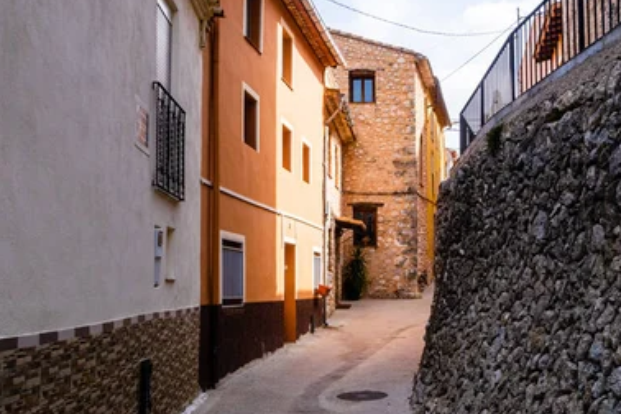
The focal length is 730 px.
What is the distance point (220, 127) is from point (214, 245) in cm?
178

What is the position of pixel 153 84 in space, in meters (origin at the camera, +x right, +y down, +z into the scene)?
(-1.55, -1.21, 7.47)

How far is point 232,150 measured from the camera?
1171 cm

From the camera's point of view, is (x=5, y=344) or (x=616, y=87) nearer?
(x=5, y=344)

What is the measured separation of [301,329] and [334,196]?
6762 mm

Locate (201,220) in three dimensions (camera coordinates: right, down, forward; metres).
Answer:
(-1.52, 0.20, 10.32)

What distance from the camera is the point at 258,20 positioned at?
13.6 m

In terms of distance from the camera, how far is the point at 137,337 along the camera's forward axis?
6.84m

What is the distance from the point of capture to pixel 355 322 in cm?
2001

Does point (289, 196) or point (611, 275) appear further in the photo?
point (289, 196)

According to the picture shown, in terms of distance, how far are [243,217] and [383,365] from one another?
12.8ft

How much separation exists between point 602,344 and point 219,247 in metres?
6.72

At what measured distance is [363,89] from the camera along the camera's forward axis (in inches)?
1055

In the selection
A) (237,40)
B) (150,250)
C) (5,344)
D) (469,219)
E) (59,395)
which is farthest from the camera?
(237,40)

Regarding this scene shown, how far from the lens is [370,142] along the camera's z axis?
26.4 metres

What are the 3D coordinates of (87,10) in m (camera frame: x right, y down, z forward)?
(-1.56, -1.38, 5.34)

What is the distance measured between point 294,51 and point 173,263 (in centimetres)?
893

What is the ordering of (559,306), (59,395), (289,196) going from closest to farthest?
(59,395)
(559,306)
(289,196)

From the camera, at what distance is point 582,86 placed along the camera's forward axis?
6164mm

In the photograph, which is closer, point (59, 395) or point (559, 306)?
point (59, 395)

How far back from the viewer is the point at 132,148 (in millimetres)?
6627

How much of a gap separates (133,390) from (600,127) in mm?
4698

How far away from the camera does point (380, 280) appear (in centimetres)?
2584
